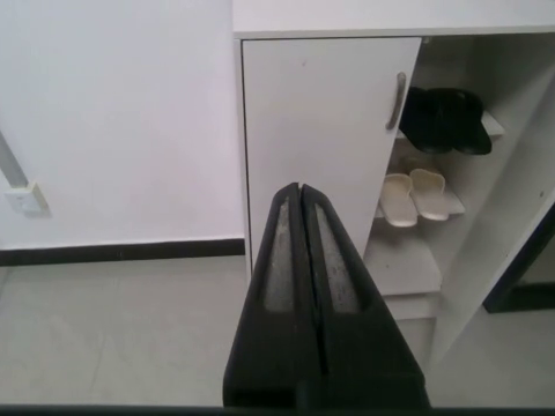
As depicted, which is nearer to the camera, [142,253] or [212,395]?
[212,395]

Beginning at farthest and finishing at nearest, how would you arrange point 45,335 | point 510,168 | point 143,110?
point 45,335 > point 143,110 > point 510,168

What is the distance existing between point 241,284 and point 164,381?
0.371 m

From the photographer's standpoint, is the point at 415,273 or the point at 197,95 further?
the point at 415,273

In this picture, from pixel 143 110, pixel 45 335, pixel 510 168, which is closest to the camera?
pixel 510 168

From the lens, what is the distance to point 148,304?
1.198 metres

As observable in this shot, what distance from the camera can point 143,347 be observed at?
110.4 centimetres

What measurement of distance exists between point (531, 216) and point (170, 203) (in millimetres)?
937

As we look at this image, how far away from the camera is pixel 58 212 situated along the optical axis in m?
1.157

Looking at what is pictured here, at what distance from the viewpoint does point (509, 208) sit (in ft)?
2.710

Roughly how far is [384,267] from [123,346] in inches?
31.93

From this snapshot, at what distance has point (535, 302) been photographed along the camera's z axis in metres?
1.192

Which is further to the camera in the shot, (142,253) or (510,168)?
(142,253)

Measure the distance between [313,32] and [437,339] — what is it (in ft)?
3.248

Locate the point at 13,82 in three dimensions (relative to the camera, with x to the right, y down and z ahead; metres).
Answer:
(-0.625, -0.297, 0.880)

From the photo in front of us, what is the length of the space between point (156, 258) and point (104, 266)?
179 millimetres

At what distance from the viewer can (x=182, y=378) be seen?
1.048 metres

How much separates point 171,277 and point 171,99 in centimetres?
60.6

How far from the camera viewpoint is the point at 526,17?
2.012 ft

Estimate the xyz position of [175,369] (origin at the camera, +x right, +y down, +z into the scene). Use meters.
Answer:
(-0.292, 0.459, 1.065)

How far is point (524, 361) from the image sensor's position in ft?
3.664

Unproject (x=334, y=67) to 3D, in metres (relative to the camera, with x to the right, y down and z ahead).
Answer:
(0.089, -0.221, 0.602)

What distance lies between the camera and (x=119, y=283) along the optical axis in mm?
1247
